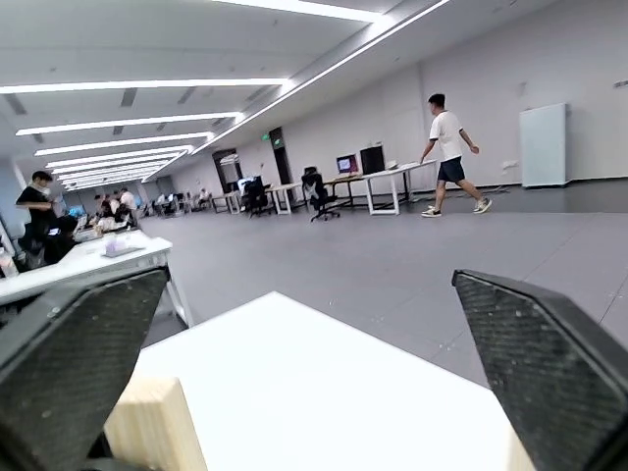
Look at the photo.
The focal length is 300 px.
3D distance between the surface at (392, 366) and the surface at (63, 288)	47.3 cm
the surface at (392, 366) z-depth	46.9 cm
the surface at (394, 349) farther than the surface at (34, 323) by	44.9 cm
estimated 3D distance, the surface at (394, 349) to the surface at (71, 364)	50.5 cm
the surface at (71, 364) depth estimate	6.0 cm
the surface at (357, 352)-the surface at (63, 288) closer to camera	the surface at (63, 288)
